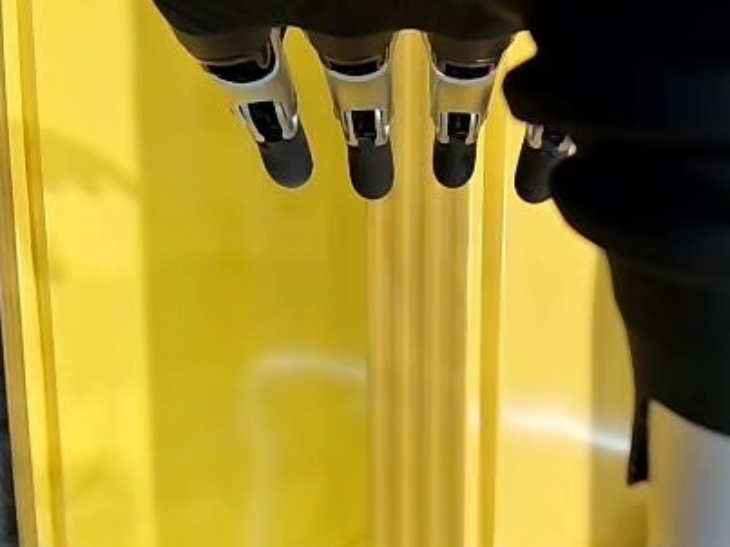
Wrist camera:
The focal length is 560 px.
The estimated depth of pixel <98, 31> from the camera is 0.417 meters.
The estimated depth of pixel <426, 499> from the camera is 0.225 meters.
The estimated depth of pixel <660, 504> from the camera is 0.069 meters.
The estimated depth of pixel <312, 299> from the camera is 0.580 meters.
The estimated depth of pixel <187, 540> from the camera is 0.472 meters.
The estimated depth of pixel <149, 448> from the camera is 0.445 meters.
